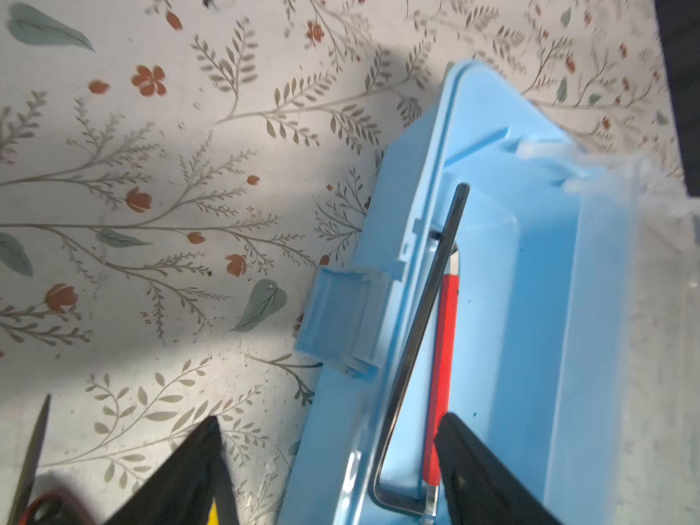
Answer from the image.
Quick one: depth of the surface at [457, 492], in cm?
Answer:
Somewhere near 8.4 cm.
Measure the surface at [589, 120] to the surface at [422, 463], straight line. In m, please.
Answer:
Straight line: 0.357 m.
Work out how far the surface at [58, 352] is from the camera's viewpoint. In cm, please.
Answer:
The camera is 12.2 cm from the surface at [58, 352].
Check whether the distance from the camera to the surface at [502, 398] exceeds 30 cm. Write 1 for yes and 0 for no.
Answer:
0
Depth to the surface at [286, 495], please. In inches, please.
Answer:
6.2 in or so.
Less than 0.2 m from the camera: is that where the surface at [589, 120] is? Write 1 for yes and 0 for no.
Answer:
0
